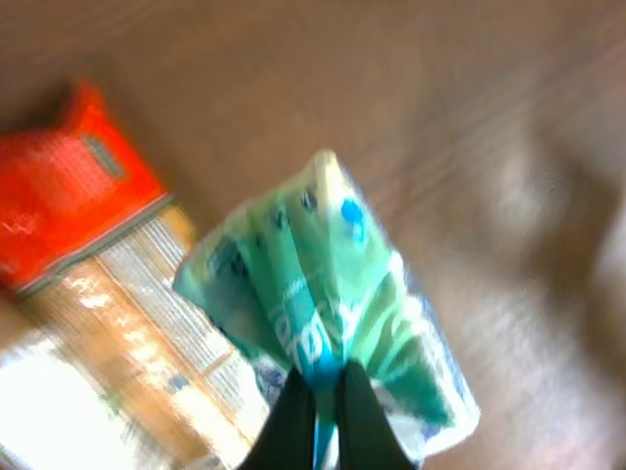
<question>If you measured from the camera, how much farther would the orange snack pack at <37, 208> be than the packet at <337, 294>? Spell it out.</question>
<answer>ten centimetres</answer>
<question>Along the viewing direction, how far away is pixel <157, 129>? Spell it out.</question>
<answer>twenty-three centimetres</answer>
<question>i need the depth for pixel <325, 366>
Spell it out.</question>
<answer>nine centimetres</answer>
<question>Need to know how much deeper pixel <28, 372> is than pixel <395, 448>. Spell it out.</question>
<answer>thirteen centimetres</answer>
<question>What's the camera's distance to pixel <197, 18>? Spell it out.</question>
<answer>twenty-three centimetres</answer>
<question>What's the distance to pixel <291, 35> from the camera position? Spell it out.</question>
<answer>twenty-five centimetres</answer>
<question>Estimate the camera's range to pixel <174, 434>. Spell it out.</question>
<answer>twenty-two centimetres</answer>
